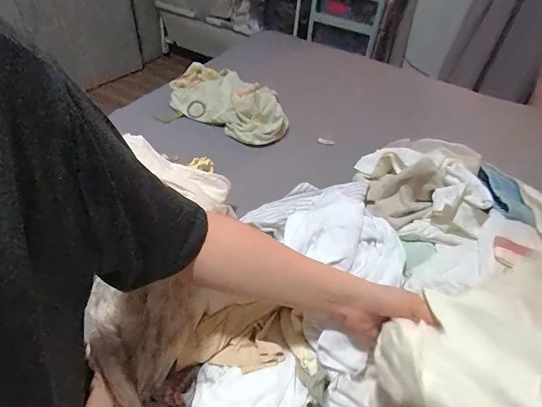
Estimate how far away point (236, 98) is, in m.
0.99
